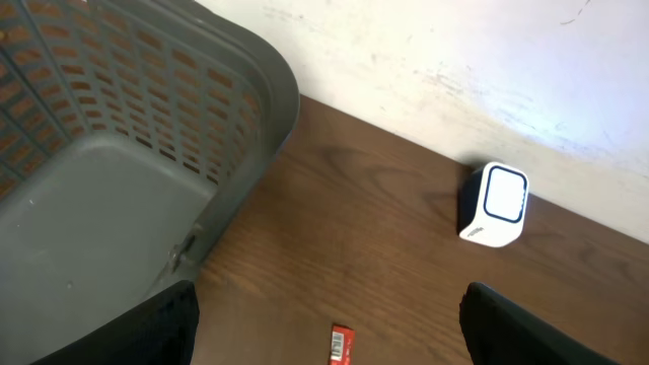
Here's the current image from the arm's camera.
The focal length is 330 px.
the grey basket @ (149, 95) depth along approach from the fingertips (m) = 0.308
